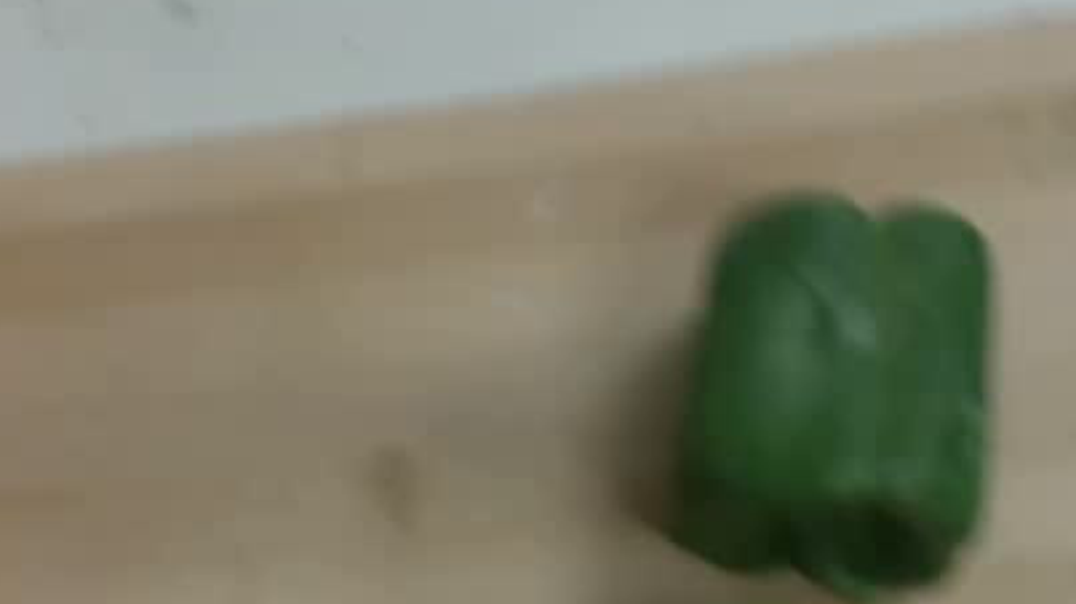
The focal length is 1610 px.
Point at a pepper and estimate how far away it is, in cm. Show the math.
Location: (837, 388)
Edge pixels: (819, 582), (861, 210)
Size in the image = sqrt((861 - 819)^2 + (582 - 210)^2) = 374 px
Real size: about 8.1 cm
Depth = focal length * real size / size in the image = 1610 * 8.1 / 374 = 34.9 cm
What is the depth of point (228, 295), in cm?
41.0
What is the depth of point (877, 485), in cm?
33.0
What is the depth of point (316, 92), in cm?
43.1
